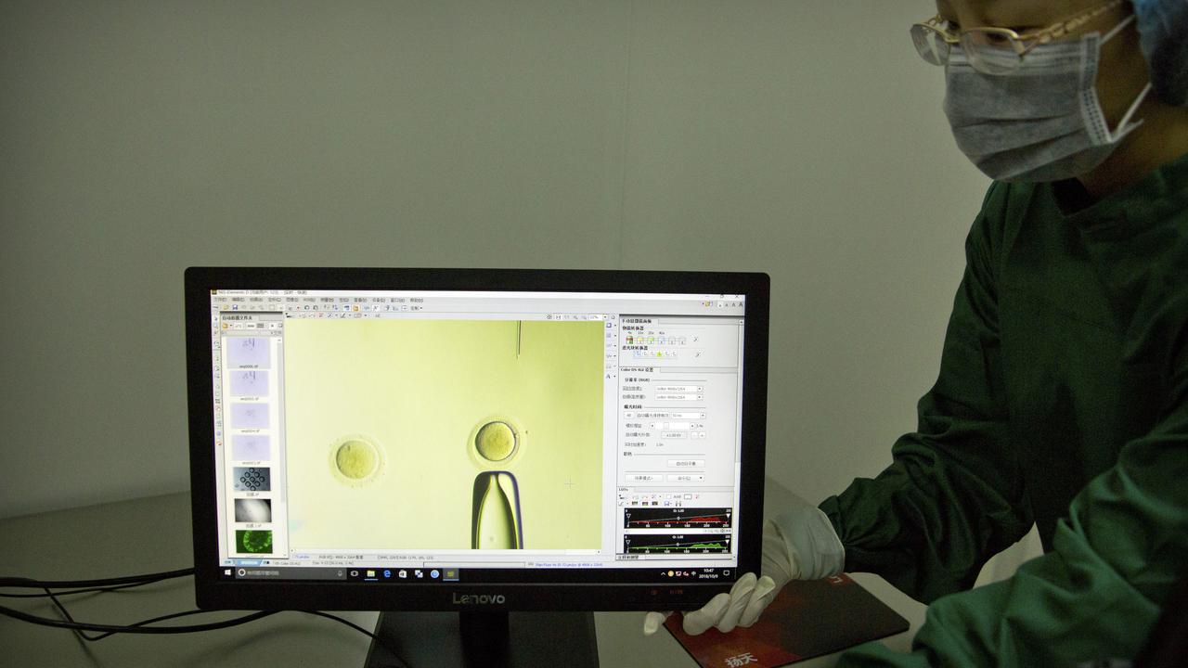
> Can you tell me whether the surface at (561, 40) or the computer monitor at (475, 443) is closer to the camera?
The computer monitor at (475, 443).
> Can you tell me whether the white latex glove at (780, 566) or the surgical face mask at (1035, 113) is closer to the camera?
The surgical face mask.
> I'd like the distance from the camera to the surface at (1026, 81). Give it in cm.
72.0cm.
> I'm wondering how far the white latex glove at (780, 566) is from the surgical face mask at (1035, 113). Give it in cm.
40.6cm.
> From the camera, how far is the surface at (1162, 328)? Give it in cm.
71.9cm.
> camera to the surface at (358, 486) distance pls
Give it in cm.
79.1cm.
